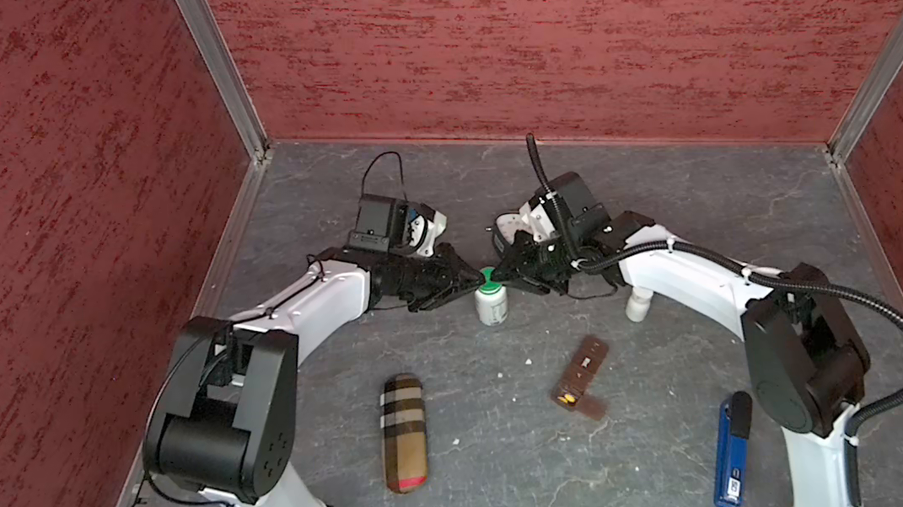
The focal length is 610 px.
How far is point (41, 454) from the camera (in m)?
0.719
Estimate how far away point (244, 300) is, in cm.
102.4
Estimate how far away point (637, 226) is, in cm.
70.4
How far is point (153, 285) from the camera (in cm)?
94.1
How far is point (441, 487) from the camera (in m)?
0.833
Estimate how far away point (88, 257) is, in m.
0.795
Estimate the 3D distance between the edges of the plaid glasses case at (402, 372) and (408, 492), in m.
0.162
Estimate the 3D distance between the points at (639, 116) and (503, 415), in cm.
63.9
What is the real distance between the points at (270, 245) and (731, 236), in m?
0.827
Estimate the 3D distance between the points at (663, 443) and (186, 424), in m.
0.631
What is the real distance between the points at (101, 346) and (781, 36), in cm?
115.3
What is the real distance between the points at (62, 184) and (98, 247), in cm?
10.2
